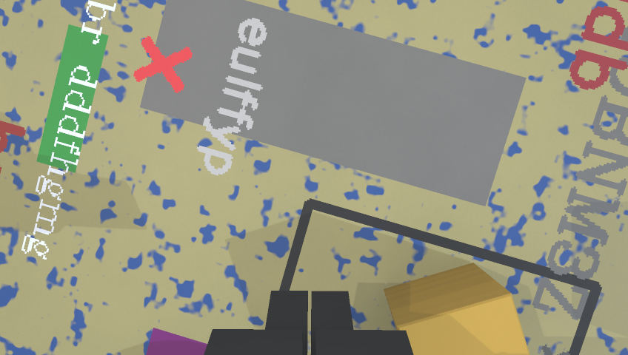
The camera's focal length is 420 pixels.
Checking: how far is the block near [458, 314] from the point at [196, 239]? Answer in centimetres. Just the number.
9.6
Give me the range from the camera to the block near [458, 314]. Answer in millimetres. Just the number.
122
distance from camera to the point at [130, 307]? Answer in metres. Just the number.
0.163
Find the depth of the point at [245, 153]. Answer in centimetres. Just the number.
15.7
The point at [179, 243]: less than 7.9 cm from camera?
no
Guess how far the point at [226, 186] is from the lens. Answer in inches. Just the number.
6.2
